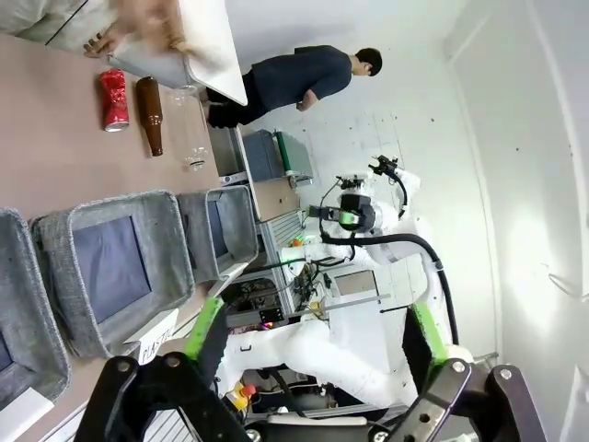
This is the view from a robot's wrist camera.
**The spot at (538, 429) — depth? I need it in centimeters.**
Around 6.0 cm.

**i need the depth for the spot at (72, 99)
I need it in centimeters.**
Around 49.2 cm.

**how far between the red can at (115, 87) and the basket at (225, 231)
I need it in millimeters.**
Around 555 mm.

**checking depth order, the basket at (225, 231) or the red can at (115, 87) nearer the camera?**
The red can.

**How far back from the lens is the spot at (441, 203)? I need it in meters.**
Around 3.559 m.

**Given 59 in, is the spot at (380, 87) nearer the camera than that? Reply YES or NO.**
NO.

